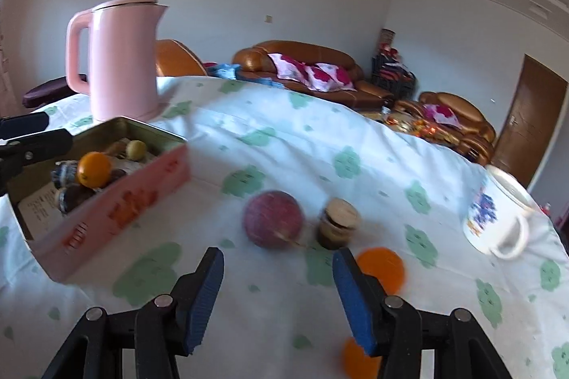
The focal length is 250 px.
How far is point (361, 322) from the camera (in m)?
0.072
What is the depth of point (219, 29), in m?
2.200
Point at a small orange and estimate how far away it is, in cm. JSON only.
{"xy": [93, 168], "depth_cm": 18.0}
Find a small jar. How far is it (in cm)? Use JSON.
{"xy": [339, 221], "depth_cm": 20.9}
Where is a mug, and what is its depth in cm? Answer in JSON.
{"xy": [483, 230], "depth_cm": 23.8}
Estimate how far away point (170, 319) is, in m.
0.067
